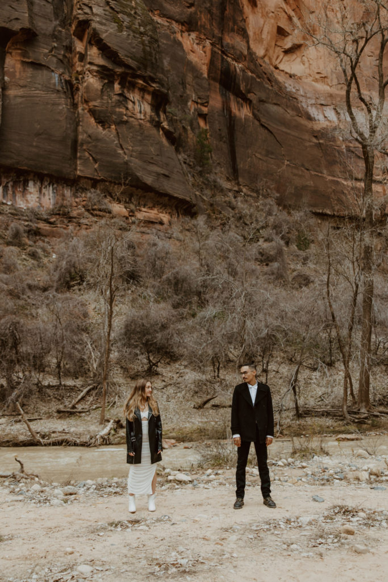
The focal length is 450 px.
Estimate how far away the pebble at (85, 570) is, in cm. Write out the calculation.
Endpoints: (75, 569), (92, 569)
Real size: about 13.3 cm
Apparent size = 92 - 75 = 17 px
Distance from the camera = focal length * real size / apparent size = 450 * 13.3 / 17 = 352.1 cm
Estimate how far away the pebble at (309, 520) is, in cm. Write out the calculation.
Endpoints: (297, 521), (318, 518)
Real size: about 21.4 cm
Apparent size = sqrt((318 - 297)^2 + (521 - 518)^2) = 21 px
Distance from the camera = focal length * real size / apparent size = 450 * 21.4 / 21 = 458.6 cm
